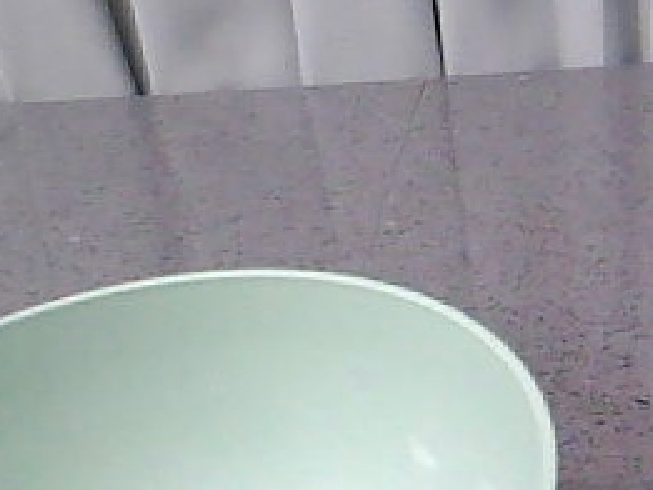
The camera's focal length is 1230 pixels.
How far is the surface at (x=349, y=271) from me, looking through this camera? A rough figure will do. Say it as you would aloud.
five hundred seventy-two millimetres
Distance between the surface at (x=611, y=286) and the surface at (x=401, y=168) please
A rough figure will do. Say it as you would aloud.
one hundred seventy-six millimetres
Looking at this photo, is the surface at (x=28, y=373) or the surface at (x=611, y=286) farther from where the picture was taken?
the surface at (x=611, y=286)
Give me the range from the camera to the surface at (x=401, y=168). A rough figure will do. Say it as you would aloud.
six hundred sixty-six millimetres
